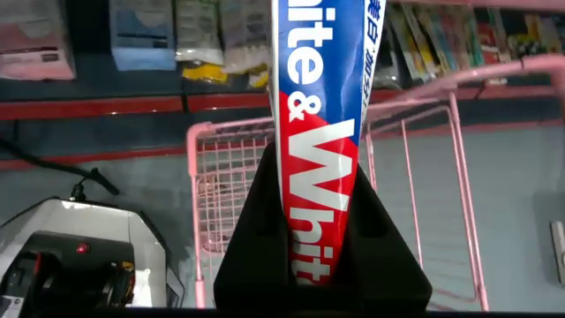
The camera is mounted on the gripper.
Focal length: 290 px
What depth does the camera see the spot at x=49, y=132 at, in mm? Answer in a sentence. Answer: Relative to the camera, the spot at x=49, y=132 sits at a depth of 928 millimetres.
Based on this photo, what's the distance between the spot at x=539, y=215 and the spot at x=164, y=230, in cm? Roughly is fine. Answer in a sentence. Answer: The estimated distance from the spot at x=164, y=230 to the spot at x=539, y=215 is 185 centimetres.
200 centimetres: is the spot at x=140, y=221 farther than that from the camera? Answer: No.
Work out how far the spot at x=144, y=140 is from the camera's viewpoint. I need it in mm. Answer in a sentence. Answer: The z-distance from the camera to the spot at x=144, y=140 is 993 millimetres.
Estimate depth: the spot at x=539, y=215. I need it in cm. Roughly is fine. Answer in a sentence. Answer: Along the camera's viewing axis, the spot at x=539, y=215 is 150 centimetres out.
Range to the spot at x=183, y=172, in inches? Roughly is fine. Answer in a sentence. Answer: The spot at x=183, y=172 lies at roughly 42 inches from the camera.
